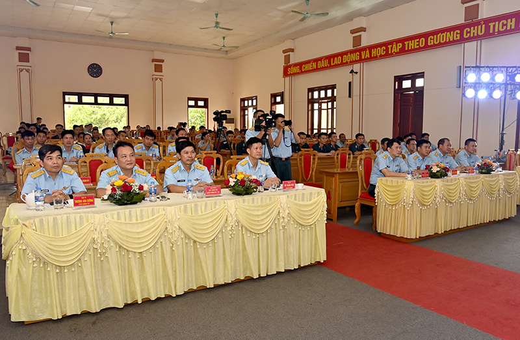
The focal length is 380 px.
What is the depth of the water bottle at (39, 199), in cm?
241.6
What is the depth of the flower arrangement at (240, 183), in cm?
295.4
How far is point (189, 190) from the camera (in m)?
2.916
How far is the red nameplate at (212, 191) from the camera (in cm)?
291.6
